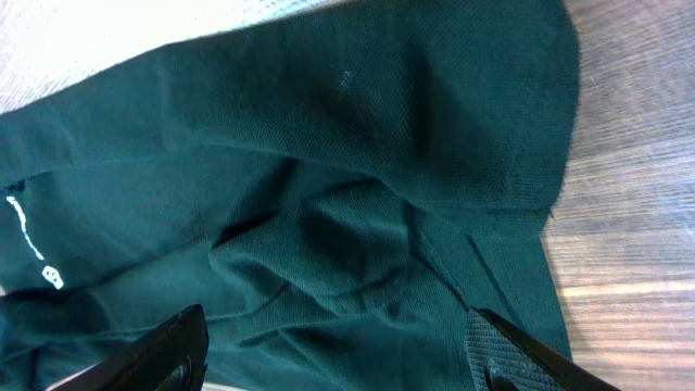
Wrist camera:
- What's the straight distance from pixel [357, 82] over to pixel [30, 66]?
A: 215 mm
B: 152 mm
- A
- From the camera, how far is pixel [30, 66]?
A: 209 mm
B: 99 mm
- A
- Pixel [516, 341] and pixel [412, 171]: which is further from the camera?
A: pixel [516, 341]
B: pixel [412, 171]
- B
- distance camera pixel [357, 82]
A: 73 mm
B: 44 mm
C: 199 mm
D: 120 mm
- D
